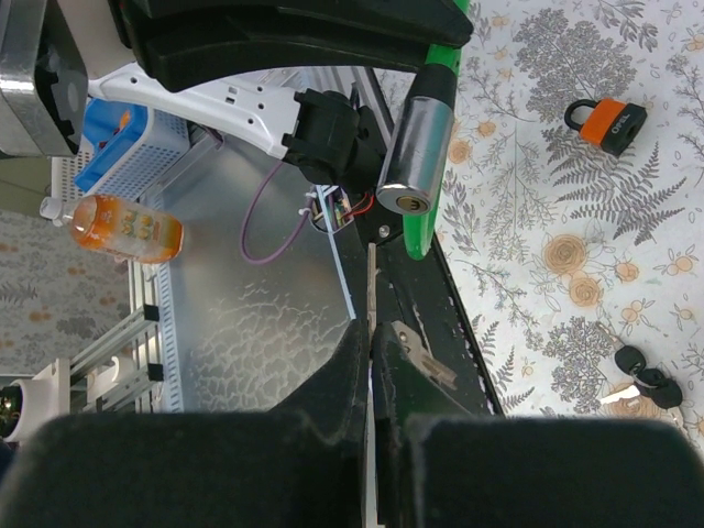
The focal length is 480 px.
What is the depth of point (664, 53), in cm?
44.7
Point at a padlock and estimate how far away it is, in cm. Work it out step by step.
Location: (609, 129)
Edges: (590, 142), (613, 101)
Size in the image = √((613 − 590)² + (142 − 101)²) = 47 px
True size ≈ 4.3 cm
Depth = focal length × true size / size in the image = 480 × 4.3 / 47 = 43.9 cm
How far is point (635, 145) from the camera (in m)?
0.443
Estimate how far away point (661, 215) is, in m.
0.418
